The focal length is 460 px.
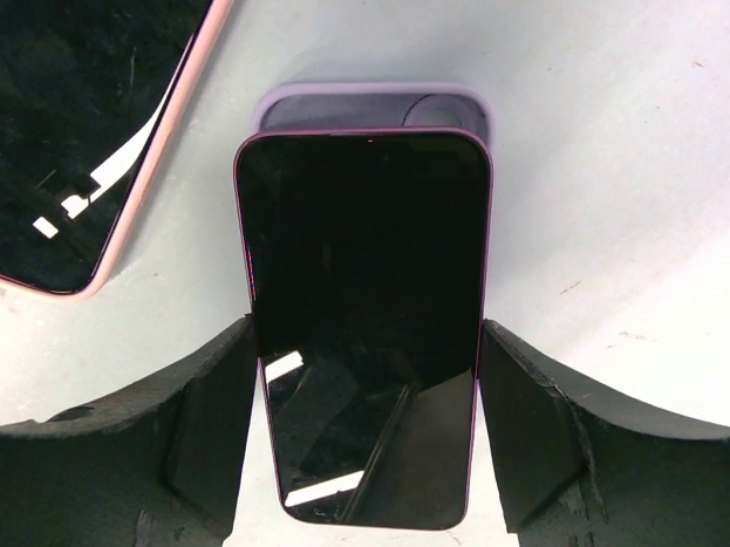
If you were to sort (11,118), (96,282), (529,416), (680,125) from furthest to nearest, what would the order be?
1. (680,125)
2. (96,282)
3. (11,118)
4. (529,416)

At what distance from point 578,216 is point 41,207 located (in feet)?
0.575

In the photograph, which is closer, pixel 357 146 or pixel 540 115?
pixel 357 146

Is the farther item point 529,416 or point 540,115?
point 540,115

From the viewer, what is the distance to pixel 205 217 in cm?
14.8

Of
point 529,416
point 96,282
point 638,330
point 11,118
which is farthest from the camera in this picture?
point 638,330

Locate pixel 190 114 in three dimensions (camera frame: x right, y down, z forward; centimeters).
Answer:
(-5.1, -4.7, 13.5)

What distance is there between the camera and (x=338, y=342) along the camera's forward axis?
14.1cm

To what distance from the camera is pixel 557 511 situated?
0.083 m

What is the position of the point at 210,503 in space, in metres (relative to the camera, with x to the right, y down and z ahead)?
(-0.034, 0.051, 0.101)

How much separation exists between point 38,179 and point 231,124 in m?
0.054

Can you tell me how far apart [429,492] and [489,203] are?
10.3 cm

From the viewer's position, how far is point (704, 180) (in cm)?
17.2

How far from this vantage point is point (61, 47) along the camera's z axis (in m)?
0.115

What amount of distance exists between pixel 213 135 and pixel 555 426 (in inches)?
4.74

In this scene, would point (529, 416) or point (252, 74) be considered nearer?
point (529, 416)

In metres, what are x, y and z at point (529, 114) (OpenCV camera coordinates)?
(0.055, -0.053, 0.152)

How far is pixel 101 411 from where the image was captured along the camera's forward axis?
0.252ft

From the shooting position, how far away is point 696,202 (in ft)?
0.575

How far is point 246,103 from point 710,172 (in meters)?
0.172

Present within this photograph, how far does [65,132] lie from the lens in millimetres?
122

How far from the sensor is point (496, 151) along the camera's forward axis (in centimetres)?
15.5

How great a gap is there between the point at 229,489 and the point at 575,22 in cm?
17.0
